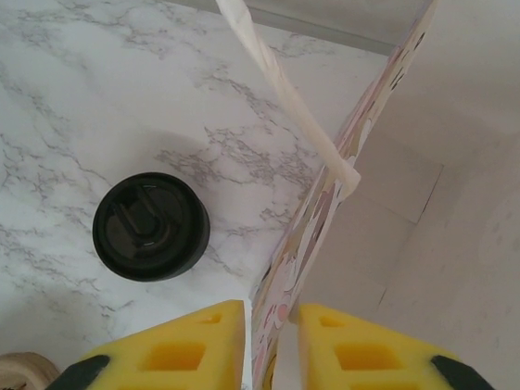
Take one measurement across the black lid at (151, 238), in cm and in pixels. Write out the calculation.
Actual span ≈ 8.5 cm
Edges: (151, 172), (151, 280)
Span in the image = 280 − 172 = 108 px
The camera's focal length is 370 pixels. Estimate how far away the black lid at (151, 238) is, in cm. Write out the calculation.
Depth = focal length × actual span / span in the image = 370 × 8.5 / 108 = 29.1 cm
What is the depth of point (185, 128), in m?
0.365
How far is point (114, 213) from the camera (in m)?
0.284
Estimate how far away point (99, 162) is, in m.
0.353
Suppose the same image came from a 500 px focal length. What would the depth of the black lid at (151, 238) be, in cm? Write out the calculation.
Depth = focal length × actual span / span in the image = 500 × 8.5 / 108 = 39.4 cm
